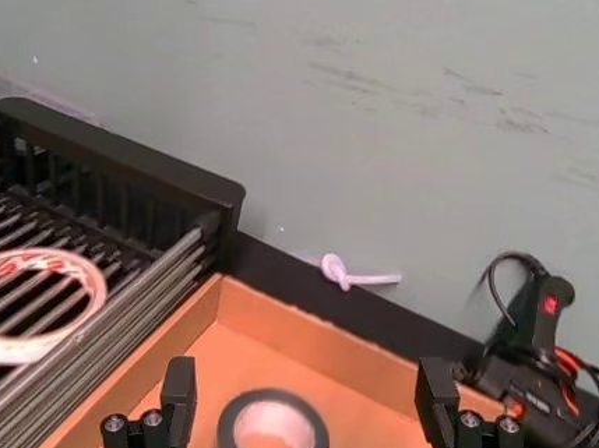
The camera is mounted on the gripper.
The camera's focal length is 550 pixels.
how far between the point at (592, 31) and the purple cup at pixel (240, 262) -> No purple cup in view, so I can't say.
For the log: distance between the point at (271, 254) and the point at (162, 4)? -> Looks like 22.3 centimetres.
Determine the distance from the silver tape at pixel (272, 434) to the point at (339, 243). -> Estimated: 18.1 centimetres.
